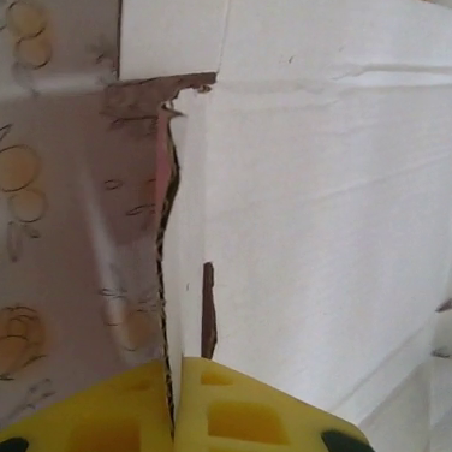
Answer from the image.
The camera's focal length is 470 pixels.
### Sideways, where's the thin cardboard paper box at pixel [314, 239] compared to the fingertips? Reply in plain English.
Compared with the fingertips, the thin cardboard paper box at pixel [314, 239] sits off to the side by 5.4 centimeters to the right.

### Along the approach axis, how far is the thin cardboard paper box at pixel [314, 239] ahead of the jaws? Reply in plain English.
For the fingertips to be even with the thin cardboard paper box at pixel [314, 239], the arm must advance 8.4 centimeters.

